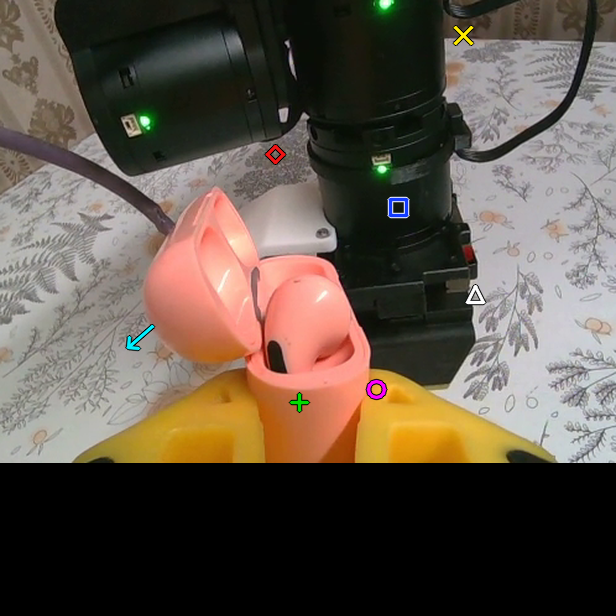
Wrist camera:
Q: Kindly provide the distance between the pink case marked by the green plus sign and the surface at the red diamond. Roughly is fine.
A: 45 centimetres
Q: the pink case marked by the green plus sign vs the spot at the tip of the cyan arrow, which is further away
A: the spot at the tip of the cyan arrow
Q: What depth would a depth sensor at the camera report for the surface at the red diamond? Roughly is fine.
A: 51 centimetres
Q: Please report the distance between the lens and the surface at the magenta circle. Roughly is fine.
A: 8 centimetres
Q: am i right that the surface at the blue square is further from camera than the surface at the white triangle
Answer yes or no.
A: no
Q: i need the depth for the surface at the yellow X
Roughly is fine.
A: 71 centimetres
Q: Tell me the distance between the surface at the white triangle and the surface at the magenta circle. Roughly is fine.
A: 27 centimetres
